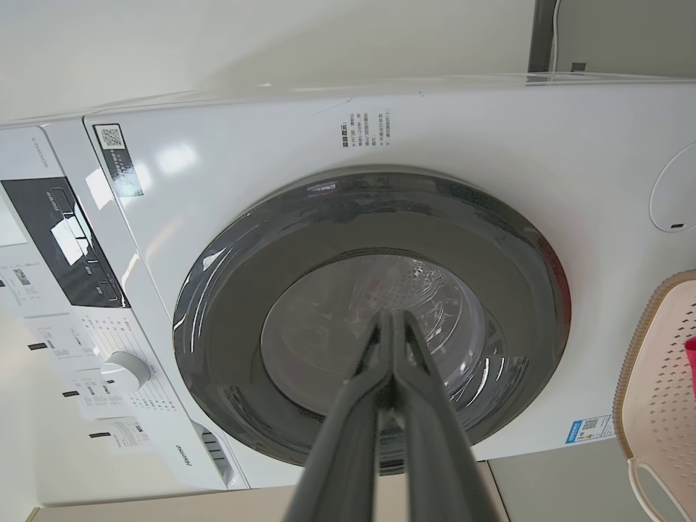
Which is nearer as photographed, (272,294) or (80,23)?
(272,294)

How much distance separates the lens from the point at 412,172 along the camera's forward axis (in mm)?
353

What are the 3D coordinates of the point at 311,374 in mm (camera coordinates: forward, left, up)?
(543, 56, -174)

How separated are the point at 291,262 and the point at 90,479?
5.710 feet

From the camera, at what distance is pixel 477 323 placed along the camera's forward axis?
0.477 meters

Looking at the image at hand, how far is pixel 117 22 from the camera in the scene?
829mm

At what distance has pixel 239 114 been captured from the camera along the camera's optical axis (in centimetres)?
37.7

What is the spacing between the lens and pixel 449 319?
500mm

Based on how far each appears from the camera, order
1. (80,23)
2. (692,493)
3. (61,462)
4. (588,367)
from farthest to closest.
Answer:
1. (61,462)
2. (80,23)
3. (588,367)
4. (692,493)

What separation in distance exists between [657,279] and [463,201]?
343mm

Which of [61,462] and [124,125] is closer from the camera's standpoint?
[124,125]

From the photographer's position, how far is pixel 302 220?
14.74 inches

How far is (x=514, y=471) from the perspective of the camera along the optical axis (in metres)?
1.249

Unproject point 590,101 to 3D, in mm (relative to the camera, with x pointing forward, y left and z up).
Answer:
(364, -261, 174)

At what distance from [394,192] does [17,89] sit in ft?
3.320

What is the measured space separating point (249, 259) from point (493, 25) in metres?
0.818

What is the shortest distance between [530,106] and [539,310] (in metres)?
0.240

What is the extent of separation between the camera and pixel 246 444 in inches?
21.60

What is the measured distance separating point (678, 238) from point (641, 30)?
1.284ft

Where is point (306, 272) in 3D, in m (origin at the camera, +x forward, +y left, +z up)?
(0.415, 0.047, -0.013)

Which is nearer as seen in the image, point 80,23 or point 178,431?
point 178,431

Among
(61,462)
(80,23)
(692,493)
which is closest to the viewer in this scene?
(692,493)

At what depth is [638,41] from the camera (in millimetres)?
571
